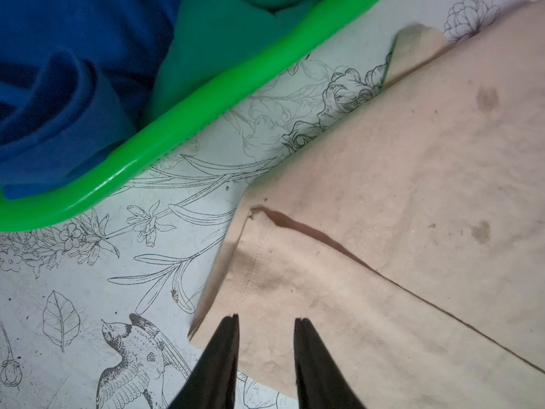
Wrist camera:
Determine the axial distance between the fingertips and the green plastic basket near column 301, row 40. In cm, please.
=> 7.7
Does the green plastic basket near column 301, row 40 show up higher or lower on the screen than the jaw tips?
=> higher
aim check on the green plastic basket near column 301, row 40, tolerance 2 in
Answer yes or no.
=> no
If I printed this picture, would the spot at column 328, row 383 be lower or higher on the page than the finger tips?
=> lower
